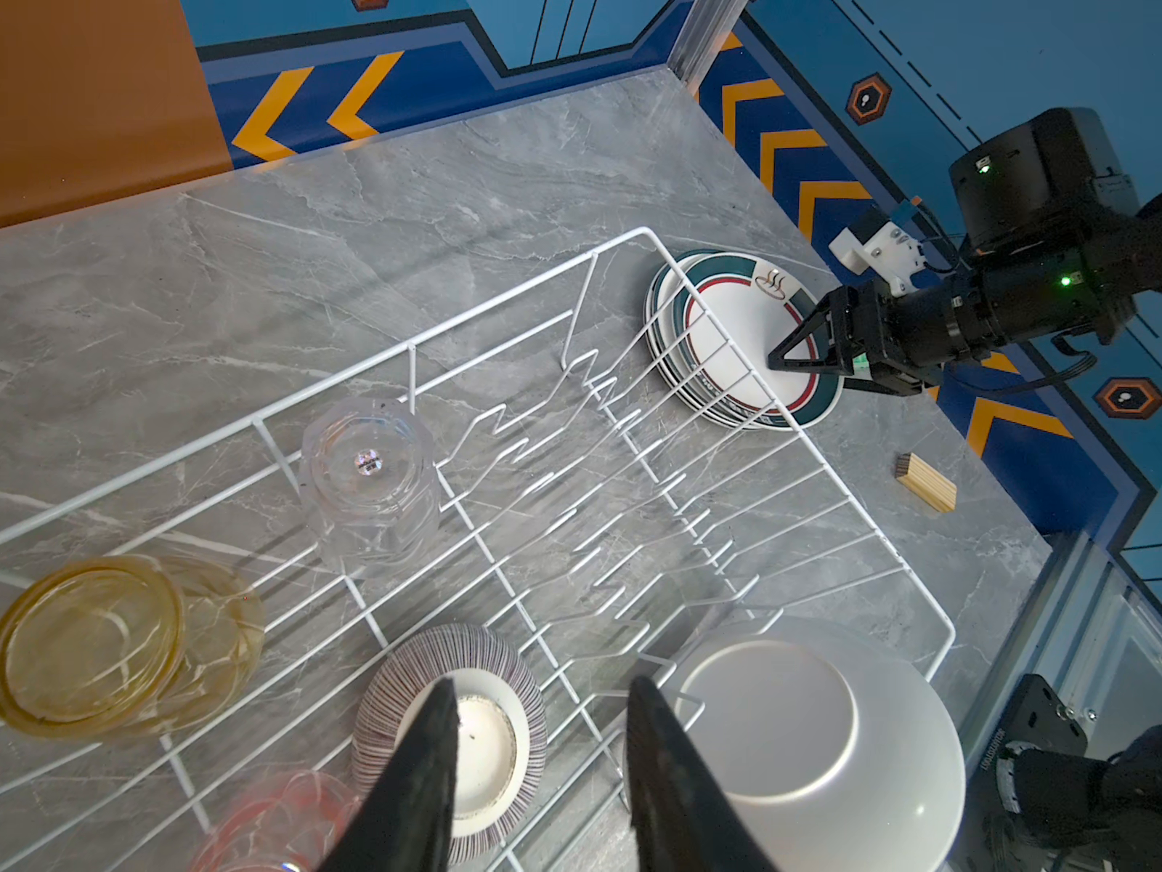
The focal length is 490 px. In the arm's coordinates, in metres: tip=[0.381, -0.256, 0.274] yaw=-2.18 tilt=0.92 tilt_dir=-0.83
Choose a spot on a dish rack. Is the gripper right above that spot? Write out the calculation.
Dish rack: at (632, 525)
Where the gripper would land: (428, 677)
Gap right in the picture: about 0.154 m
Gap up in the picture: about 0.104 m
Picture right, in the arm's axes = (cos(yaw), sin(yaw)) = (cos(-2.18), sin(-2.18)) = (-0.572, -0.820)
Picture up, in the arm's axes = (-sin(yaw), cos(yaw)) = (0.820, -0.572)
Move = gap right * picture right + gap up * picture up = 0.154 * (-0.572, -0.820) + 0.104 * (0.820, -0.572) = (-0.003, -0.186) m
Target = tip + move = (0.381, -0.256) + (-0.003, -0.186) = (0.378, -0.442) m
Distance to move = sqrt((-0.003)^2 + (-0.186)^2) = 0.186 m
Lined up (within 0.02 m)? 0.186 >= 0.02, so no
